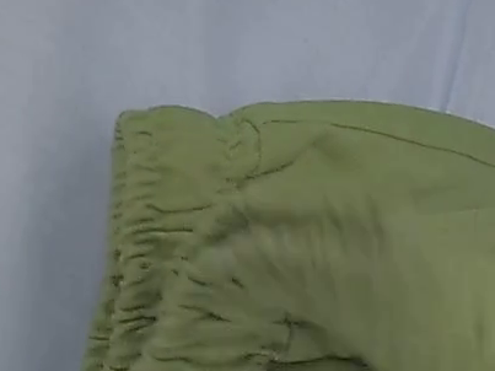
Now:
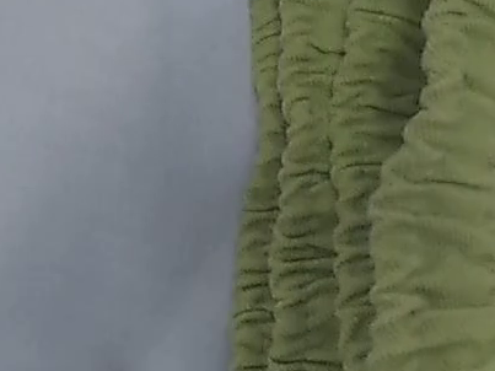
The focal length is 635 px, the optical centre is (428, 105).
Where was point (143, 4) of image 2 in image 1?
[18, 157]
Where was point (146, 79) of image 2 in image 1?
[17, 225]
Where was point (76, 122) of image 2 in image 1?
out of view
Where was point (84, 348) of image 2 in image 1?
out of view
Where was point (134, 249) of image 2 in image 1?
out of view
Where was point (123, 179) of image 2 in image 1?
out of view
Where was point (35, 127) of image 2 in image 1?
out of view
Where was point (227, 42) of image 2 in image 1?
[92, 190]
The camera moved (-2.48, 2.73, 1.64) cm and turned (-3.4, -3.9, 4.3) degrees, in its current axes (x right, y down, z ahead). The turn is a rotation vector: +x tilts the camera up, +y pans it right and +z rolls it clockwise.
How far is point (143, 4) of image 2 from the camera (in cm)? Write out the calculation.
Match in image 1: (18, 157)
Lens distortion: too large to triangulate
Estimated depth ~ 10.5 cm
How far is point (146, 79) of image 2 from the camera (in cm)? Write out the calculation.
Match in image 1: (17, 225)
Lens distortion: too large to triangulate
Estimated depth ~ 10.3 cm
